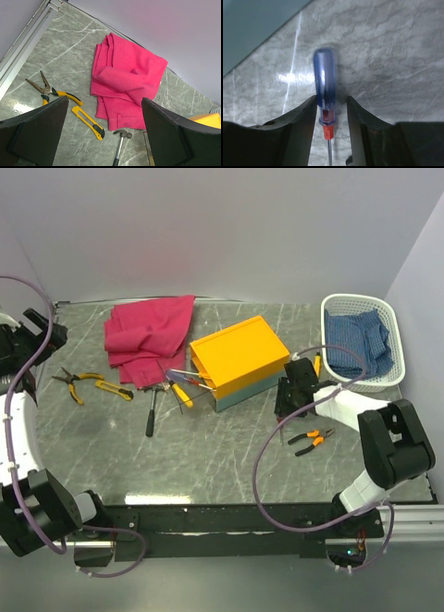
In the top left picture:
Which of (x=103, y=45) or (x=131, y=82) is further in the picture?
(x=103, y=45)

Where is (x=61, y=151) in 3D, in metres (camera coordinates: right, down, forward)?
(-0.125, 0.175, 0.347)

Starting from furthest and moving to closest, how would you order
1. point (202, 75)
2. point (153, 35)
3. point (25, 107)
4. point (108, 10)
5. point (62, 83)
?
point (202, 75), point (153, 35), point (108, 10), point (62, 83), point (25, 107)

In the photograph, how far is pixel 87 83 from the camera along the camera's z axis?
1.422 ft

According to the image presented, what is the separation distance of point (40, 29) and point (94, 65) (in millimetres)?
198

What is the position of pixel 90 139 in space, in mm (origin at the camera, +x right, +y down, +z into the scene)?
(-56, 162, 392)

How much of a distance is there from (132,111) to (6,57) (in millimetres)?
401

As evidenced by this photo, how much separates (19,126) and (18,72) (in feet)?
1.102

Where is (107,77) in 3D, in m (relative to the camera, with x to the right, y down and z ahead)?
(-0.008, -0.019, 0.399)

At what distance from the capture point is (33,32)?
398mm

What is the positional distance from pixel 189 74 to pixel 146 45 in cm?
28.5

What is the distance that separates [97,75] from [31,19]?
10.81 inches

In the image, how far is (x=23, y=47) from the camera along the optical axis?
37.1 centimetres

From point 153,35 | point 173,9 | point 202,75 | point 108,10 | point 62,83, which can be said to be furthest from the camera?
point 202,75

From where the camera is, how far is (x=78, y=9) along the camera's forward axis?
0.497 metres

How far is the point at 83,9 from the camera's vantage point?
0.514 m

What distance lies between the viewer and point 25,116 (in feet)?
0.290

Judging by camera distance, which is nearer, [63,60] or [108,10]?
[63,60]

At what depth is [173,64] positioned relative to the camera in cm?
66.3

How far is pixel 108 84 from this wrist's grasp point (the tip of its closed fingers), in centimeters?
27.1

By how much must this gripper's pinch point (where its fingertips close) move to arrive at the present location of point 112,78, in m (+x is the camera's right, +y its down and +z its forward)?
(0.013, -0.034, 0.253)

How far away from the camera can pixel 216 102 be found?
0.838m

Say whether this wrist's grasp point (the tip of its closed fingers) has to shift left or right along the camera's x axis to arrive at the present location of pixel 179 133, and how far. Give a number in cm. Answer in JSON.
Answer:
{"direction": "right", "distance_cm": 4.2}

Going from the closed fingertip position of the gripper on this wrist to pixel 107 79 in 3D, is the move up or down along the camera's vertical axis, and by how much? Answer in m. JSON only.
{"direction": "up", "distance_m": 0.030}

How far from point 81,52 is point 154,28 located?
0.956ft

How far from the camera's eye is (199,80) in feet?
2.327

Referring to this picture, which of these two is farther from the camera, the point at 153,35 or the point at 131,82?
the point at 153,35
